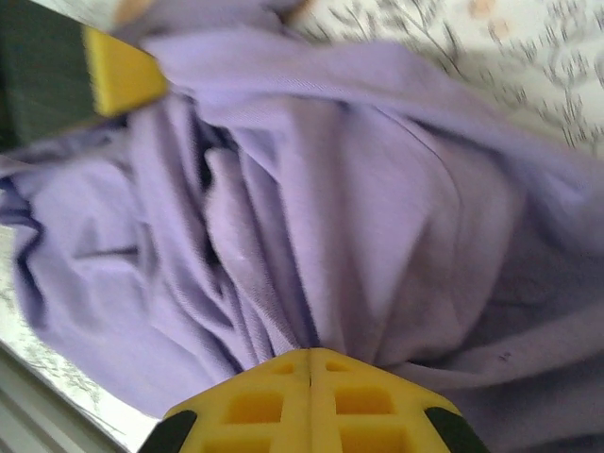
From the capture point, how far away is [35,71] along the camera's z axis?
14.7cm

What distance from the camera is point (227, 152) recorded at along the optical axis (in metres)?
0.137

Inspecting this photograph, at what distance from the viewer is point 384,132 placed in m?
0.116

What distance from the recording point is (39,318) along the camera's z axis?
0.895 feet

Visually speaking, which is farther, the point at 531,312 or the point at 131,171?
the point at 131,171

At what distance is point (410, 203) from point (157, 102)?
13.0 cm

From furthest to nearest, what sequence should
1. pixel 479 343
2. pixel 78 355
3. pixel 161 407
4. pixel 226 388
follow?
pixel 78 355 > pixel 161 407 > pixel 479 343 > pixel 226 388

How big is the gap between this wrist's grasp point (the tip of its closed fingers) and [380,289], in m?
0.031

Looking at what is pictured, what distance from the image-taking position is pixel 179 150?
0.519 ft

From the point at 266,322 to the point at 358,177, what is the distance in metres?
0.051

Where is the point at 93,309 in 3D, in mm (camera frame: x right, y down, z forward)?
(-129, 51, 223)

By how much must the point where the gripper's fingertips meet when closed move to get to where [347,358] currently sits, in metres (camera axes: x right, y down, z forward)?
(0.009, -0.006, -0.010)

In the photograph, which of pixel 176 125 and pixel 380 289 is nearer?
pixel 380 289

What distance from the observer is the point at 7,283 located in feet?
1.095

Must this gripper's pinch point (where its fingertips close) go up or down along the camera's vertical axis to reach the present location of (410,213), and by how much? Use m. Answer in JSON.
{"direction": "up", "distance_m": 0.039}

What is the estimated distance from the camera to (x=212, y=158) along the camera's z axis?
0.136 meters

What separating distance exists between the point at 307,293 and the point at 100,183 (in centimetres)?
18.3

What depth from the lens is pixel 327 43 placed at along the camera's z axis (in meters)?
0.227

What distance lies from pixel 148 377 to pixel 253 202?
140 millimetres

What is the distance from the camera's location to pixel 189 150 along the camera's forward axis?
6.13 inches

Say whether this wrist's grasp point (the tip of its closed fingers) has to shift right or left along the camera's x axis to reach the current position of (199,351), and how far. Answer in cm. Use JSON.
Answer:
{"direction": "left", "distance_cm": 4.4}

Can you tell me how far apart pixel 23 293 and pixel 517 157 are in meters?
0.340

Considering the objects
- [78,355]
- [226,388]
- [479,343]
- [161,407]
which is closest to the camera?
[226,388]

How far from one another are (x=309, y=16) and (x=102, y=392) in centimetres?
28.9

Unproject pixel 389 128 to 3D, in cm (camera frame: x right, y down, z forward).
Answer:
(2.7, -3.1, 11.6)

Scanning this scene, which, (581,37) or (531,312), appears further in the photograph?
(581,37)

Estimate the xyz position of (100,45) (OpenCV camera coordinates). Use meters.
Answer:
(-0.085, -0.075, 0.152)
